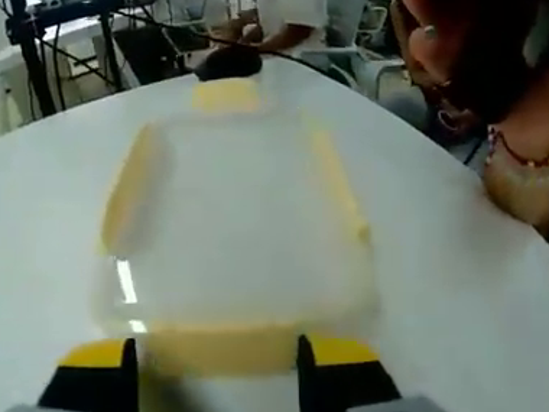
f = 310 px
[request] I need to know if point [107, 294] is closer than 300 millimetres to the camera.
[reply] Yes
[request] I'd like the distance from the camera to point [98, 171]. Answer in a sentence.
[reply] The range from the camera to point [98, 171] is 213 millimetres.
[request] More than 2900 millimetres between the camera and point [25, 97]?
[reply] No
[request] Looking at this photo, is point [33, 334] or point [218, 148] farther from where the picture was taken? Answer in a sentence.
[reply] Between point [33, 334] and point [218, 148], the more distant from the lens is point [218, 148].
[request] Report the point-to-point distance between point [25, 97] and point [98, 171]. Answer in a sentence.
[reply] The distance of point [25, 97] from point [98, 171] is about 2126 millimetres.
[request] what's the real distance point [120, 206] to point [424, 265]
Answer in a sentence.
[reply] distance from point [120, 206] to point [424, 265] is roughly 193 millimetres
